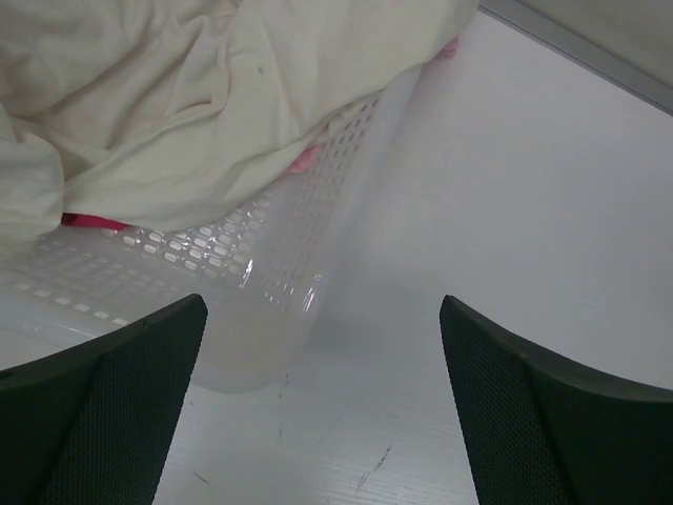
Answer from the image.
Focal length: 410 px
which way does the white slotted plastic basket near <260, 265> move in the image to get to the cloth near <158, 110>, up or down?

up

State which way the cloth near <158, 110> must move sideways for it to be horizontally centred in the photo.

right

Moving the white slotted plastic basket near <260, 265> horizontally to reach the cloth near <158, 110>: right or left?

left

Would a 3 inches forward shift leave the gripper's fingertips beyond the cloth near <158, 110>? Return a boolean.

false

